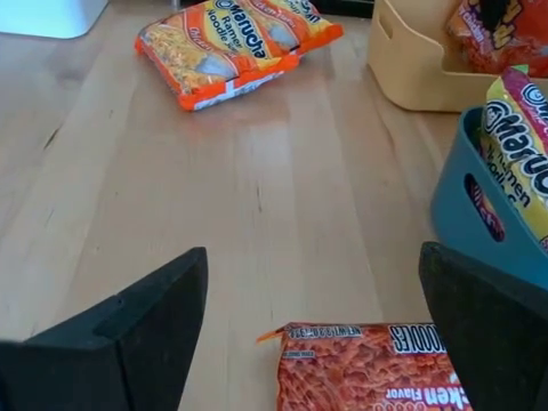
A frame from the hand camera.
Prompt: How far back from the lens is the spot at (338, 123)? Round it.
Response: 35 cm

Prompt: From the camera's point of view, how much farther is the spot at (364, 183) than the spot at (464, 247)? Round it.
Response: 6 cm

Prompt: How far into the scene is the red packet @ (372, 368), counting from the camera? Round it.
Response: 17 cm

Prompt: Measure the spot at (101, 306) to the red packet @ (372, 368), straight line. Round it.
Response: 14 cm

Prompt: Compute the depth of the spot at (25, 218) in camera coordinates. Round it.
Response: 24 cm

